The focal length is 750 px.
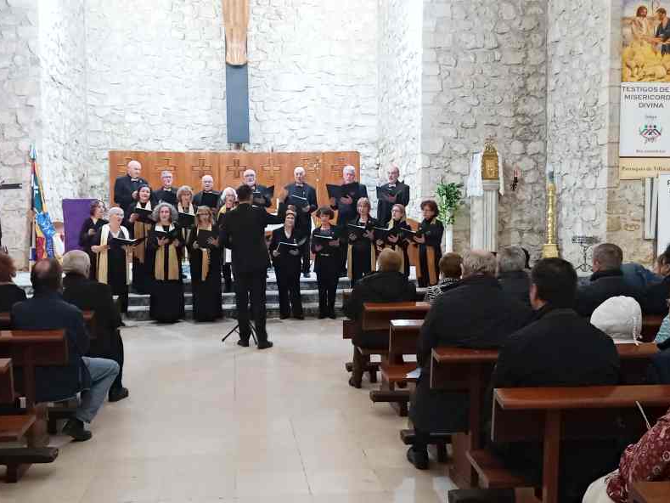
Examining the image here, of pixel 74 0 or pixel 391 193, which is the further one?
pixel 74 0

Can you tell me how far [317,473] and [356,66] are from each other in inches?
436

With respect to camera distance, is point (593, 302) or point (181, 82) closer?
point (593, 302)

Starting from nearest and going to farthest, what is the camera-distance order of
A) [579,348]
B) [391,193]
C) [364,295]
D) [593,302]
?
[579,348] → [593,302] → [364,295] → [391,193]

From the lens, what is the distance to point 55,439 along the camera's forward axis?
441cm

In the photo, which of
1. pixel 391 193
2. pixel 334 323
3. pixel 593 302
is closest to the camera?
pixel 593 302

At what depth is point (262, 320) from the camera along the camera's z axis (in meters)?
7.06

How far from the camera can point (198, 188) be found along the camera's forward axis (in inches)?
507

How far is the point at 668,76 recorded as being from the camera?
9.42m

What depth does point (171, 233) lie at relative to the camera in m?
8.51

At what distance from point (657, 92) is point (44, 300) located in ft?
26.3

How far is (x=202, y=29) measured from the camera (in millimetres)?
13530

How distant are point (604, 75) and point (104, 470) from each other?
7.97 m

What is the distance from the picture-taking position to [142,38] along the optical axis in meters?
13.3

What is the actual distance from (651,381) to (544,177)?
8876mm

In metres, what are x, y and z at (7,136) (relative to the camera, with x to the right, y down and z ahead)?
(-4.55, -1.60, 10.27)

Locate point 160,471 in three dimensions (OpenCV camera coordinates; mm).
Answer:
(-900, 1128, 3834)

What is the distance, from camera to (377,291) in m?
5.35

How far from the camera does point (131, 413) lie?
491cm

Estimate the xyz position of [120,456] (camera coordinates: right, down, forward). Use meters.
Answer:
(-1.17, 1.12, 4.06)

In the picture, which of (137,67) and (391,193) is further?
(137,67)

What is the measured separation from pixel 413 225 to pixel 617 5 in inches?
152

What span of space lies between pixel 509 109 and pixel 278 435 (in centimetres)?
822
